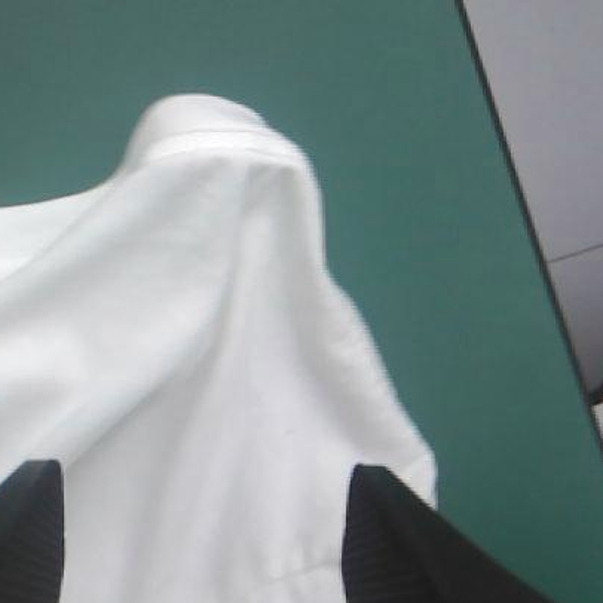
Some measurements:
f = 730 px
gripper advance to level with the T-shirt at (170,297)	4.5 inches.
side offset the T-shirt at (170,297)	Left: 0.4 inches.
